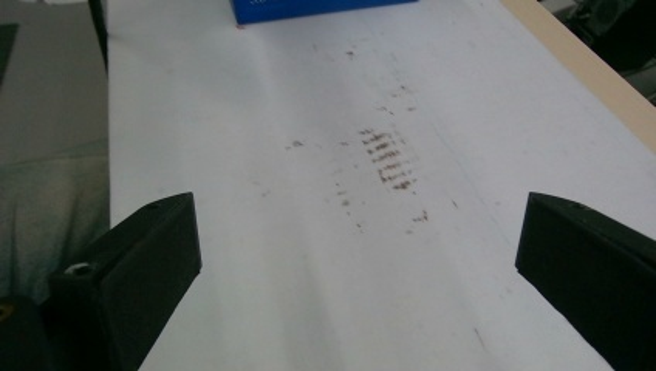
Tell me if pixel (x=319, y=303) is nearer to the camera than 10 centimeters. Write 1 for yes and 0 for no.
0

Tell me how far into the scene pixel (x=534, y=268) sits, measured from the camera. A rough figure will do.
9 centimeters

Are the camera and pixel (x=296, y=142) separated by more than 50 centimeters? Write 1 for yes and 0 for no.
0

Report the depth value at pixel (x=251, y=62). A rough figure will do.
37 centimeters

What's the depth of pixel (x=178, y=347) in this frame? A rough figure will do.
22 centimeters

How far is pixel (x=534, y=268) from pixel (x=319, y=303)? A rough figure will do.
17 centimeters

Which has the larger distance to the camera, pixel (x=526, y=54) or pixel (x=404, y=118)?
pixel (x=526, y=54)

